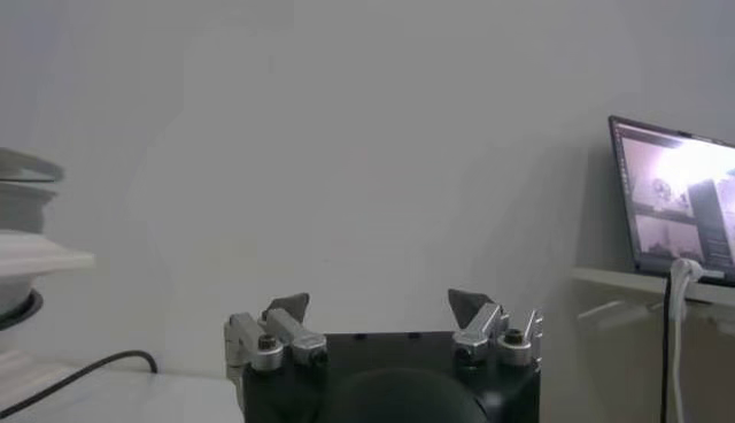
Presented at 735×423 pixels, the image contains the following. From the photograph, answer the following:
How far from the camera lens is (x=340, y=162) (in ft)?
1.875

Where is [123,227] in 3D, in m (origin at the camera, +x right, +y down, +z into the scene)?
(-0.334, 0.012, 0.508)

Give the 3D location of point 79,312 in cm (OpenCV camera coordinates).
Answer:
(-38.2, 12.3, 49.3)

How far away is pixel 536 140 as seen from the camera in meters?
0.647

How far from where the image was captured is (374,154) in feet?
1.915

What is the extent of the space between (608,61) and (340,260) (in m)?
0.598

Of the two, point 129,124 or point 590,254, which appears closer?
point 129,124

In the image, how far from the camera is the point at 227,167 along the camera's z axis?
537mm

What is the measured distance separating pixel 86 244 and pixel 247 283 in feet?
0.706

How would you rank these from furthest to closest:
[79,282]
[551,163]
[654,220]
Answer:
[551,163]
[654,220]
[79,282]

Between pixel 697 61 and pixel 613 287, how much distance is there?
1.776 ft

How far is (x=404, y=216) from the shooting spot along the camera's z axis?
0.594 metres

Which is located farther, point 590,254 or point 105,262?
point 590,254

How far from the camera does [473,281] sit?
619 mm

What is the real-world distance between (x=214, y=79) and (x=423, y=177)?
339mm

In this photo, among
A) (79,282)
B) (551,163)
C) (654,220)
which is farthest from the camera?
(551,163)

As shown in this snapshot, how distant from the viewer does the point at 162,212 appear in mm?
519

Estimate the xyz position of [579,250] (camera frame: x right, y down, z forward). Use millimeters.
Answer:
(368, 56, 661)

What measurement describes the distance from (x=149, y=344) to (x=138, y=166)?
24.2 centimetres

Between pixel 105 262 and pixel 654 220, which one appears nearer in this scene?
pixel 105 262

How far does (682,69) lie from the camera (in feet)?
2.362

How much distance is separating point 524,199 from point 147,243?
23.00 inches

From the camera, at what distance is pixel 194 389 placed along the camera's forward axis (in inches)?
18.66
